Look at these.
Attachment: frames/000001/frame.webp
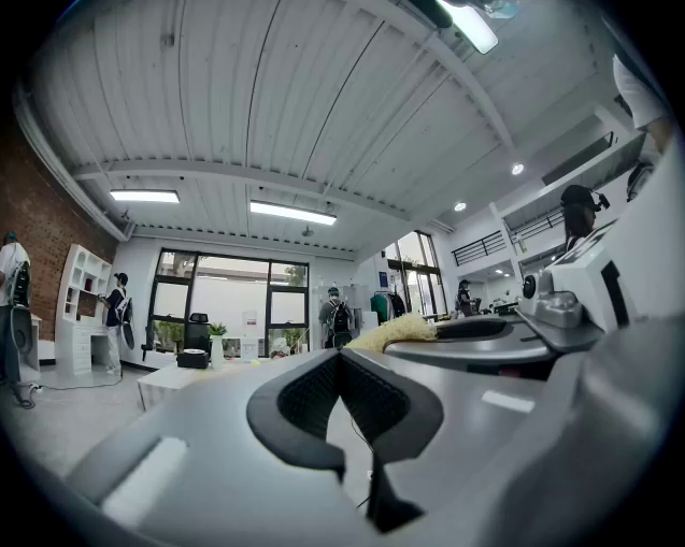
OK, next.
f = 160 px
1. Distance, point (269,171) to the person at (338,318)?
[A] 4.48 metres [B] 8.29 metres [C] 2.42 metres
C
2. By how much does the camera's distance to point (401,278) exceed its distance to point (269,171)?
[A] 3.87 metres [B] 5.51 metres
A
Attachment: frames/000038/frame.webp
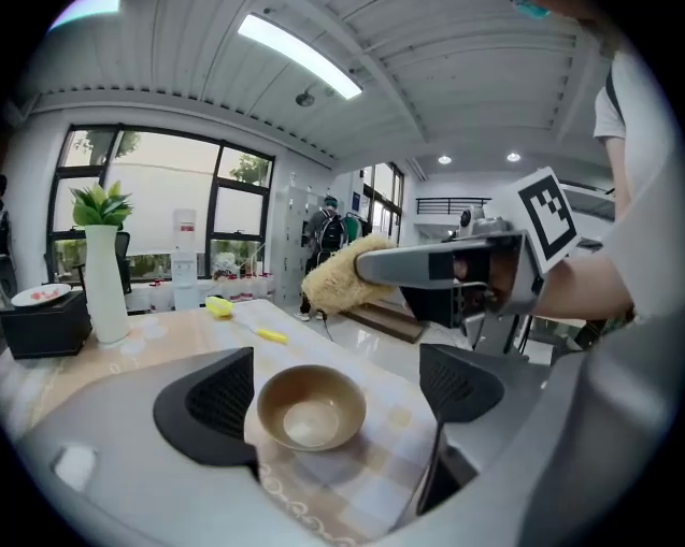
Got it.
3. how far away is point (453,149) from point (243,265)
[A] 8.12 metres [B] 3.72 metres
B
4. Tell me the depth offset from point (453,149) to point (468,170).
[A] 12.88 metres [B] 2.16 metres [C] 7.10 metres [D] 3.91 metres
D
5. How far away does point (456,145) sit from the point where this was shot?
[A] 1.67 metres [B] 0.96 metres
A
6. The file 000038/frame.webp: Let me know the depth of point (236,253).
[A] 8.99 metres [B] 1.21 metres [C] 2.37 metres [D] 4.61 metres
C
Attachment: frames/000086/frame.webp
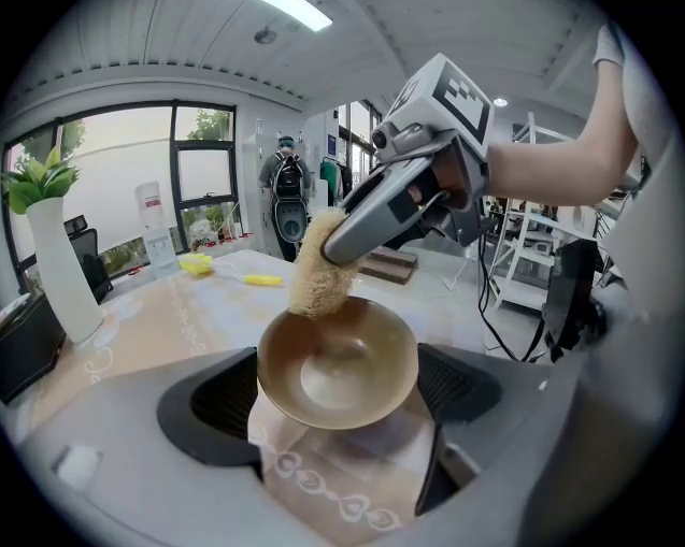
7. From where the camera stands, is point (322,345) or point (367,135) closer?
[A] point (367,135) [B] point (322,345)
B
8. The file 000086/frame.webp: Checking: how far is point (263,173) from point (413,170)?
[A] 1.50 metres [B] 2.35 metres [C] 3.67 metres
B
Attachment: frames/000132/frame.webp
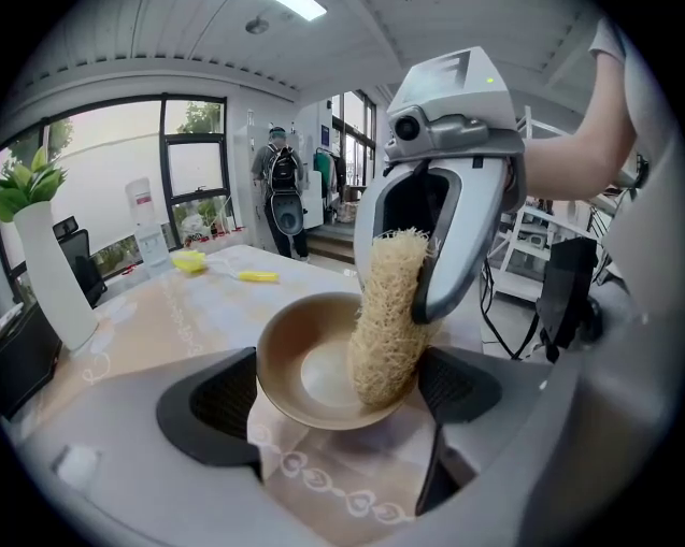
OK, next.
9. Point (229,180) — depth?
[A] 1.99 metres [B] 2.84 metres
A
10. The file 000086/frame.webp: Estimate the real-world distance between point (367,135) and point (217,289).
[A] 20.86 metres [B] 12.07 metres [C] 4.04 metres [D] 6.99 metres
D
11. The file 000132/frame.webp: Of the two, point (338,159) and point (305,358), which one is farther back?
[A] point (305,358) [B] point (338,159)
B
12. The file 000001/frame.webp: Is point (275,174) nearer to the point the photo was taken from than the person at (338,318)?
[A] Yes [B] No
A
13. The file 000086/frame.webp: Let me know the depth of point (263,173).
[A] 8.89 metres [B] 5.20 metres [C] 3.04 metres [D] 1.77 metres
D
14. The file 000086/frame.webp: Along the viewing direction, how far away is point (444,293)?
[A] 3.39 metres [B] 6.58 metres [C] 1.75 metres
C
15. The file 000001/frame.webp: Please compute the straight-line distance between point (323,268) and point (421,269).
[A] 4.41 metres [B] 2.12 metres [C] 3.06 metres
A
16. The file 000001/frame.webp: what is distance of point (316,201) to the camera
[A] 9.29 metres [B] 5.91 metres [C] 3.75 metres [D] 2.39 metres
D
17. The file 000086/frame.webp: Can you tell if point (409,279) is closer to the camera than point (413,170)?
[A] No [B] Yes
A
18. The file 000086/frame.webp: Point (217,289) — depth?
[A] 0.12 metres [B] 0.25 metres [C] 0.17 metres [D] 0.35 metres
B
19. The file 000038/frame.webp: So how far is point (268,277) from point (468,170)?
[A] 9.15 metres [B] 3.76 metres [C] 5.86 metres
A
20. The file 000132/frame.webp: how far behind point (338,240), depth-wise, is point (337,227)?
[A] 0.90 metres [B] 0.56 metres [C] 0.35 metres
B
